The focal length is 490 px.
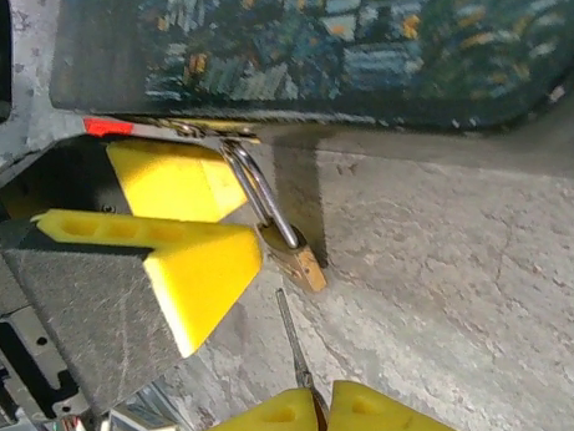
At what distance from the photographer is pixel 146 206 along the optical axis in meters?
0.202

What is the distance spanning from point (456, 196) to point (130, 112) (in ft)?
0.369

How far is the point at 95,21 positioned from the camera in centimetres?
19.5

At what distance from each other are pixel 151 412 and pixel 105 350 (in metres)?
0.212

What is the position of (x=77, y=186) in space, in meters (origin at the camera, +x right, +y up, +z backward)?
(-0.079, 0.011, -0.190)

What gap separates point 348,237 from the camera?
0.661 ft

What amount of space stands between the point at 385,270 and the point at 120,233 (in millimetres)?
97

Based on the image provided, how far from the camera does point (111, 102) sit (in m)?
0.176

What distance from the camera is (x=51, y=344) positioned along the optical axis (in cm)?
13.3

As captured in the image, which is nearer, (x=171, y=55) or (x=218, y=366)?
(x=171, y=55)

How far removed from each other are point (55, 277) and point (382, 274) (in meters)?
0.112

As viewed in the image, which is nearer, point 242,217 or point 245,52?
point 245,52

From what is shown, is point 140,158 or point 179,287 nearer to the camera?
point 179,287

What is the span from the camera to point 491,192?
0.154 meters

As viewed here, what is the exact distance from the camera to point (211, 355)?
0.275 m

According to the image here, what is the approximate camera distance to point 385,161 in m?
0.189

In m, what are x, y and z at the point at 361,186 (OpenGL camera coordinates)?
(0.031, 0.012, -0.197)

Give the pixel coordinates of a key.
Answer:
(295, 346)
